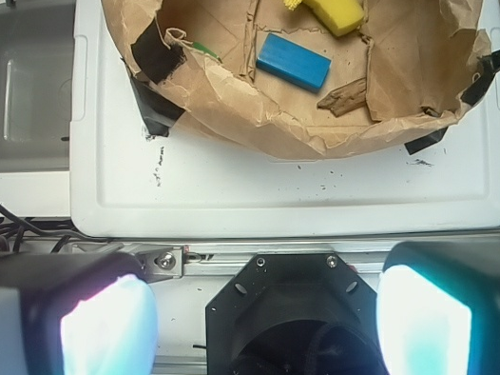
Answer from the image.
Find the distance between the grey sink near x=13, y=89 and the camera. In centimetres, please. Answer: Approximately 38.8 cm
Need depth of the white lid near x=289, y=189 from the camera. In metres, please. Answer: Approximately 0.280 m
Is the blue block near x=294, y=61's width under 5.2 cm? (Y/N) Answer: Y
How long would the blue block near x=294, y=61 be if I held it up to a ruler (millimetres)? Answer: Approximately 61 mm
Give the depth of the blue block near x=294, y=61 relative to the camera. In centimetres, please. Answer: Approximately 27.0 cm
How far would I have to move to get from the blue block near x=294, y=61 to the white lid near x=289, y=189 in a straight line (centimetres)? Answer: Approximately 11.2 cm
